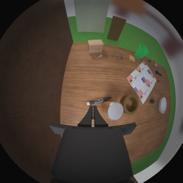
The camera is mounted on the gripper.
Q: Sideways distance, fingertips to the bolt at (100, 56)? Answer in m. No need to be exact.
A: 0.04 to the right
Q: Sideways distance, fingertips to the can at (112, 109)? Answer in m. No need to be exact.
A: 0.07 to the right
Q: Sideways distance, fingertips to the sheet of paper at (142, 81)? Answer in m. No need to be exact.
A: 0.34 to the right
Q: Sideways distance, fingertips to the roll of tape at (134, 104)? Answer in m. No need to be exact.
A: 0.23 to the right
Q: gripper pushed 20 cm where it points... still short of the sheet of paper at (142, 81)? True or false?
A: True.
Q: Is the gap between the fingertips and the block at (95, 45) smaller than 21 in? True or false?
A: True.
